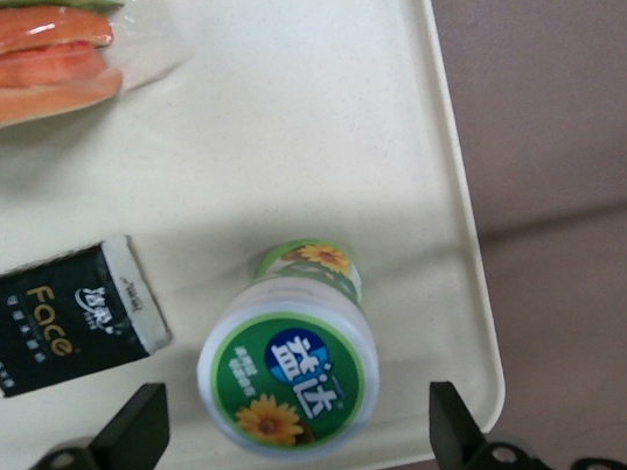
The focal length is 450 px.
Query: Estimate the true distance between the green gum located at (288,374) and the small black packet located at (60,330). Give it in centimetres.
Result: 11.8 cm
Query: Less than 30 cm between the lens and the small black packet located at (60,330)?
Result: Yes
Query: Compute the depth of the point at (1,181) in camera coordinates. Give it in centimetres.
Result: 21.0 cm
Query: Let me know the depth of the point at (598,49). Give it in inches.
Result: 7.2 in
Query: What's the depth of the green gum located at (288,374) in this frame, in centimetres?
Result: 13.2 cm
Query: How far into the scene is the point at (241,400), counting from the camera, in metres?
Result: 0.135 m
